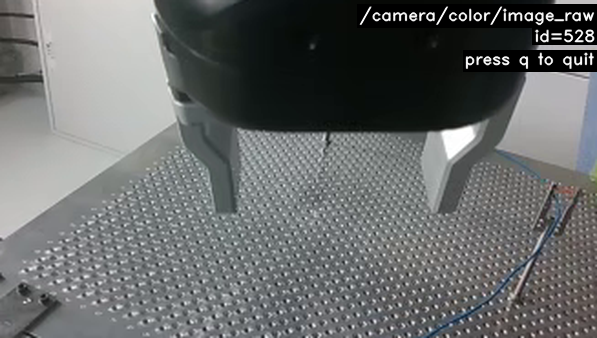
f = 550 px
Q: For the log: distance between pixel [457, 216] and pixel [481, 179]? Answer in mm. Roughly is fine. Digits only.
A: 132
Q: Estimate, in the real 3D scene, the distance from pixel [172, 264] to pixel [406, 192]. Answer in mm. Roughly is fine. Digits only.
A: 388
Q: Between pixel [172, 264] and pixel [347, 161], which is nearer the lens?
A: pixel [172, 264]
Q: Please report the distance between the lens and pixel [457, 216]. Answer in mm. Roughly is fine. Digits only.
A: 830
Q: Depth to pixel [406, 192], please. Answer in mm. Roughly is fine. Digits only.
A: 870
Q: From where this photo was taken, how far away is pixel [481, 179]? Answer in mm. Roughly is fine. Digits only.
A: 931
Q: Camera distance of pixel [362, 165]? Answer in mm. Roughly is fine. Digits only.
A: 923
